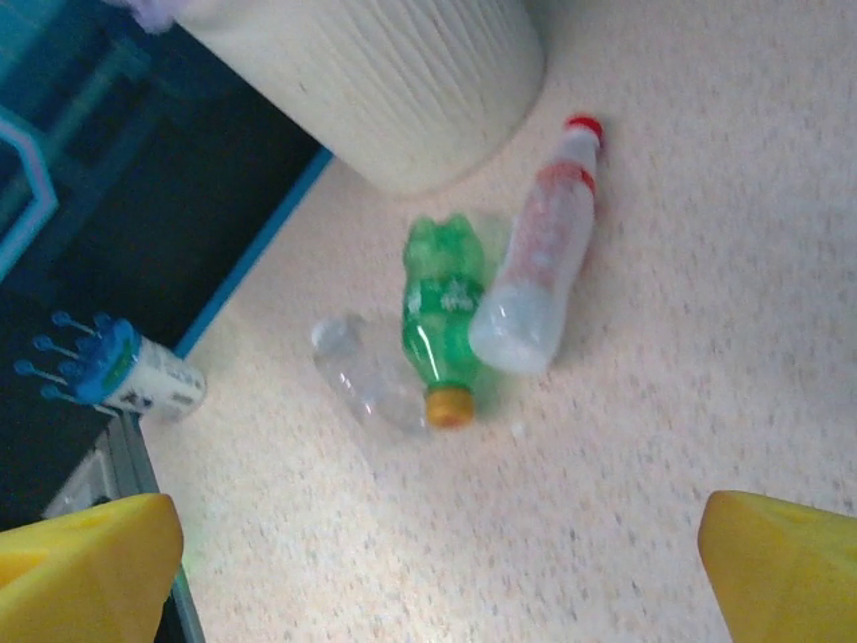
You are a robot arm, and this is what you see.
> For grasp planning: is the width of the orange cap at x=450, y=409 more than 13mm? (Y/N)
Y
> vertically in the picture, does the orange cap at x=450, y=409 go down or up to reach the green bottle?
Up
